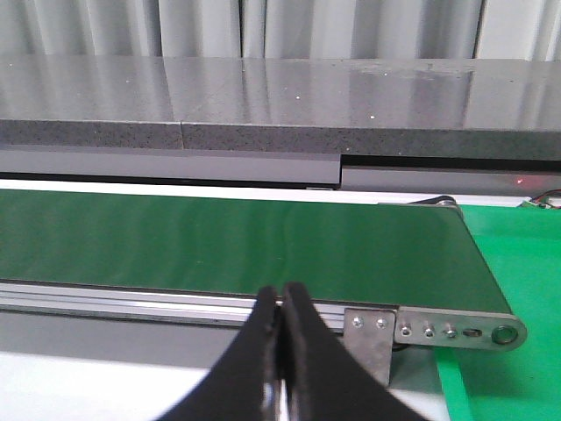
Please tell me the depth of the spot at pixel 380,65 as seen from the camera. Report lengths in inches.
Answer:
39.6 in
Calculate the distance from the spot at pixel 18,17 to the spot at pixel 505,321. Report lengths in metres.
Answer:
1.388 m
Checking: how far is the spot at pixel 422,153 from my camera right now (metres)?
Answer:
0.568 m
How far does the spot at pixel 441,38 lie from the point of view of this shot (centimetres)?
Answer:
109.6 cm
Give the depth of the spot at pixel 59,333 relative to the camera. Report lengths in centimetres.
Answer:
37.3 cm
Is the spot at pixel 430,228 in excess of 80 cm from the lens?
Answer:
no
